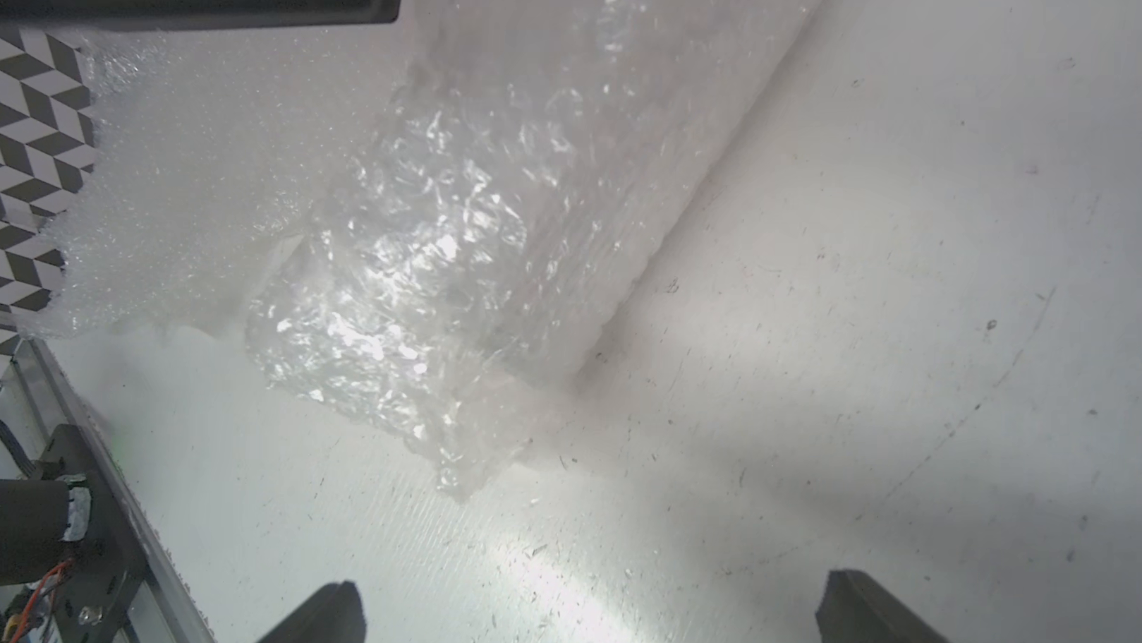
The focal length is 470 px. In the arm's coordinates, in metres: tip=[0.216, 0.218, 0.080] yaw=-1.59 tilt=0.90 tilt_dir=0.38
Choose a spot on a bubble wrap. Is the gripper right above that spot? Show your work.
Bubble wrap: at (468, 231)
Going straight down, the gripper lands at: (656, 570)
Gap right in the picture ≈ -0.030 m
Gap up in the picture ≈ 0.085 m
Picture right, in the arm's axes = (cos(yaw), sin(yaw)) = (cos(-1.59), sin(-1.59)) = (-0.019, -1.000)
Picture up, in the arm's axes = (-sin(yaw), cos(yaw)) = (1.000, -0.019)
Move = gap right × picture right + gap up × picture up = -0.030 × (-0.019, -1.000) + 0.085 × (1.000, -0.019) = (0.086, 0.028) m
New position = tip + move = (0.216, 0.218) + (0.086, 0.028) = (0.302, 0.246) m
Length of the move = √(0.086² + 0.028²) = 0.090 m
Lined up (within 0.02 m)? 0.090 ≥ 0.02, so no
